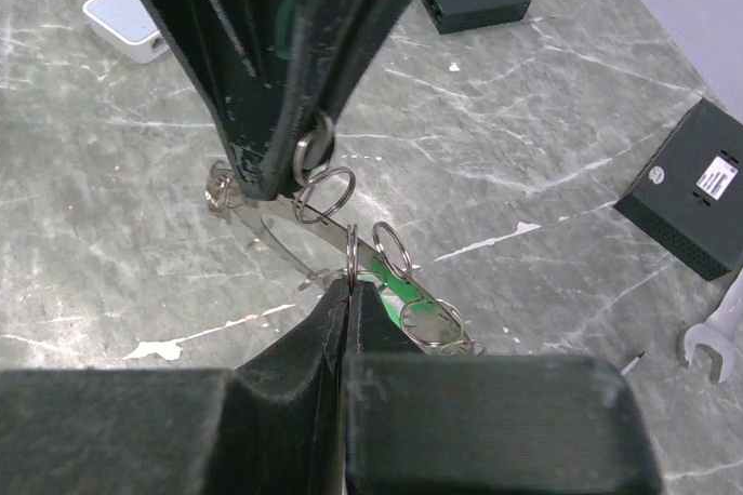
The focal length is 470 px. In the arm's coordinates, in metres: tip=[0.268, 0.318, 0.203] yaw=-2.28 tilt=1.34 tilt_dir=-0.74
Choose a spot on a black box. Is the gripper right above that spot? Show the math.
Black box: pixel (697, 198)
Spot straight below the gripper: (327, 385)
Error right in the picture ≈ 0.312 m
Error up in the picture ≈ 0.158 m
Picture right, in the arm's axes = (cos(yaw), sin(yaw)) = (cos(-2.28), sin(-2.28)) = (-0.651, -0.759)
Picture up, in the arm's axes = (-sin(yaw), cos(yaw)) = (0.759, -0.651)
Move = error right × picture right + error up × picture up = 0.312 × (-0.651, -0.759) + 0.158 × (0.759, -0.651) = (-0.083, -0.340) m
Goal = tip + move = (0.268, 0.318) + (-0.083, -0.340) = (0.185, -0.022) m
Distance to move = √((-0.083)² + (-0.340)²) = 0.350 m
Lined up (within 0.02 m)? 0.350 ≥ 0.02, so no
